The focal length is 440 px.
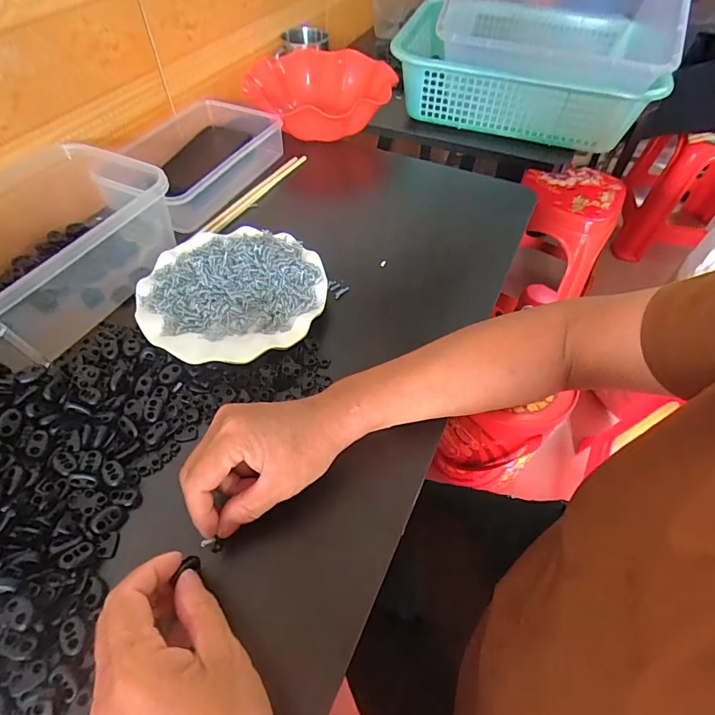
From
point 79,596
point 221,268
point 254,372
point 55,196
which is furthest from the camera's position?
point 55,196

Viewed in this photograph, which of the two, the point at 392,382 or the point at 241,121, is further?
the point at 241,121

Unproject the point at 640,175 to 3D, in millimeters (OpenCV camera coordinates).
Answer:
(1102, -710, 1699)

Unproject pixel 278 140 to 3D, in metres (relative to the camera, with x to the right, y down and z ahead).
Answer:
(-0.115, -0.318, 0.638)

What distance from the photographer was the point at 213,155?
0.697 metres

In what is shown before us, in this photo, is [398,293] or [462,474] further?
[462,474]

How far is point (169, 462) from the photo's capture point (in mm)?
351

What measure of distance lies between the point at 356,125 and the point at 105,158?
35.3cm

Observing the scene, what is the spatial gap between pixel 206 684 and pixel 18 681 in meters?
0.134

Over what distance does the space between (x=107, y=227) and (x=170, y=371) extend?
162 millimetres

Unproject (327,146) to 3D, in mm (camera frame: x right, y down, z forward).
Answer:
(-46, -327, 677)

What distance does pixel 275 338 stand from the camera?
16.21 inches

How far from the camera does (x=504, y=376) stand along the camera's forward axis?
1.145ft

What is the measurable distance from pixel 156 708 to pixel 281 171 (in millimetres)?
587

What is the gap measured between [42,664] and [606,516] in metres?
0.370

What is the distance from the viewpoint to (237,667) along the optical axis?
225 millimetres

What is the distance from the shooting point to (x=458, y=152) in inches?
27.00

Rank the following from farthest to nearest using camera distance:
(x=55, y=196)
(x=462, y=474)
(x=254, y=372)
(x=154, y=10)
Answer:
(x=462, y=474) > (x=154, y=10) > (x=55, y=196) > (x=254, y=372)

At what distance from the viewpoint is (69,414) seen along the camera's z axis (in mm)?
350

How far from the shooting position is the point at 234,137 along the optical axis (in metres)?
0.666

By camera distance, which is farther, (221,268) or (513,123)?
(513,123)

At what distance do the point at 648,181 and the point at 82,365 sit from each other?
2.106 m

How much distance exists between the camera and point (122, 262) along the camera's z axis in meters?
0.504
